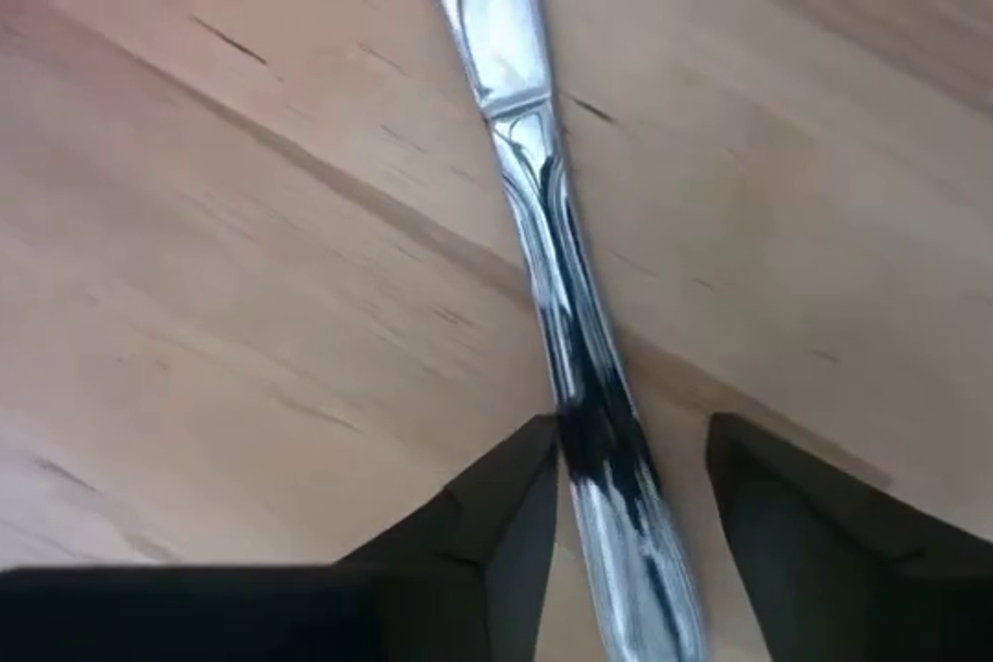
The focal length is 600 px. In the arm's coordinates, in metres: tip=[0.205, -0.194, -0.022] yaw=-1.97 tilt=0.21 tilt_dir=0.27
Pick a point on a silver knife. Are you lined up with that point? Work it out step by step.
Silver knife: pixel (635, 558)
Spot straight below the gripper: (637, 439)
Error right in the picture ≈ 0.001 m
Error up in the picture ≈ -0.014 m
Picture right, in the arm's axes = (cos(yaw), sin(yaw)) = (cos(-1.97), sin(-1.97)) = (-0.389, -0.921)
Picture up, in the arm's axes = (-sin(yaw), cos(yaw)) = (0.921, -0.389)
Move = error right × picture right + error up × picture up = 0.001 × (-0.389, -0.921) + (-0.014) × (0.921, -0.389) = (-0.013, 0.005) m
Goal = tip + move = (0.205, -0.194) + (-0.013, 0.005) = (0.192, -0.189) m
Length of the move = √((-0.013)² + 0.005²) = 0.014 m
Lined up (within 0.02 m)? 0.014 < 0.02, so yes
